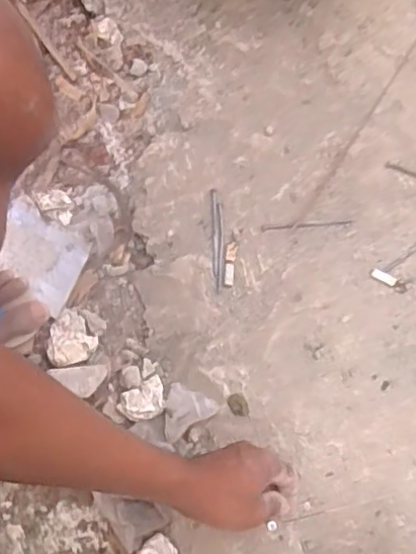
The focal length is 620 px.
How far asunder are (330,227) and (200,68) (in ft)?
0.800

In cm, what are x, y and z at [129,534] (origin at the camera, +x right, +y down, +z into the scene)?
(-8.0, 25.9, 61.1)

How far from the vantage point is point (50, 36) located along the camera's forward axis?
0.732 m

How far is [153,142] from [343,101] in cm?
22.8

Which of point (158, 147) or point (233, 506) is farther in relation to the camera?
point (158, 147)

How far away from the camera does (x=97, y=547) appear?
0.635 m

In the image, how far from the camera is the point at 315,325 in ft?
2.178

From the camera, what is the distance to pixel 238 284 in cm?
67.5

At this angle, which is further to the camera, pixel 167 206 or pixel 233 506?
pixel 167 206

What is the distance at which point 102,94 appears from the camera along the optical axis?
0.733m

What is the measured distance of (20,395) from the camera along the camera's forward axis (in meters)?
0.354

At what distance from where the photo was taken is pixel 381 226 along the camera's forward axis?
2.284ft

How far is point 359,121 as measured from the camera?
0.726 m

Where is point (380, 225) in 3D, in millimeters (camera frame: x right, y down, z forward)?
(190, -56, 696)

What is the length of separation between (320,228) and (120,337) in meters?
0.254

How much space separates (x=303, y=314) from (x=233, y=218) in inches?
5.19

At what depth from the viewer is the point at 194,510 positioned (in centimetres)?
49.7

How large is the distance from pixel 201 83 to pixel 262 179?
137mm

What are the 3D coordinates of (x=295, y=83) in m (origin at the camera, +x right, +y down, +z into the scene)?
(0.101, -0.228, 0.734)

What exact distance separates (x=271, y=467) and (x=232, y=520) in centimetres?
6.0
